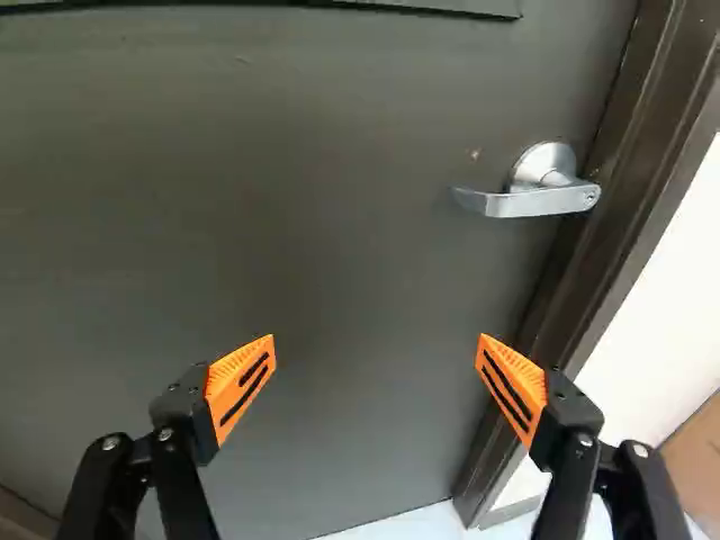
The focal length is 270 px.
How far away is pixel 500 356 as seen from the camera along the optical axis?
153 mm

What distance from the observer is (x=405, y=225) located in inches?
12.56

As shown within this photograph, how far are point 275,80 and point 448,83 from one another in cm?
15.8

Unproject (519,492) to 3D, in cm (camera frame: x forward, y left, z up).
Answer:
(77.0, -43.7, -61.4)

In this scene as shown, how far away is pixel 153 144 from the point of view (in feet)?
0.741

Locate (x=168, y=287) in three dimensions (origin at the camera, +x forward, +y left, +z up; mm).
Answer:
(293, 221, -7)

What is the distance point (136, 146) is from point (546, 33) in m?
0.387

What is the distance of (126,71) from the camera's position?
198mm

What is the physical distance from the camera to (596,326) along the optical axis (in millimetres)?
367

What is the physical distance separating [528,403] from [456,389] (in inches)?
17.47

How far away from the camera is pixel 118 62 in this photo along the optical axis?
19.4 centimetres

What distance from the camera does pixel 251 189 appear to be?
26.1 centimetres

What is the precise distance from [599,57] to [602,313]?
0.297 m

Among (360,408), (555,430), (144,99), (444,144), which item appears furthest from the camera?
(360,408)

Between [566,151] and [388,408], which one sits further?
[388,408]

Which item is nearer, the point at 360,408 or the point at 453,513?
the point at 360,408

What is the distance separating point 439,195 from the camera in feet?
1.014

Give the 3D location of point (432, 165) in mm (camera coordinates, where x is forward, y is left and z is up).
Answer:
(290, -68, 125)

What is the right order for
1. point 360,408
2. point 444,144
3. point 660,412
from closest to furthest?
point 444,144 < point 360,408 < point 660,412

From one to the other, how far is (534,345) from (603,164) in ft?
0.924

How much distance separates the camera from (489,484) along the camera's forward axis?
0.644 meters

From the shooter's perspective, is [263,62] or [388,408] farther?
[388,408]

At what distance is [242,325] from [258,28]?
0.296m
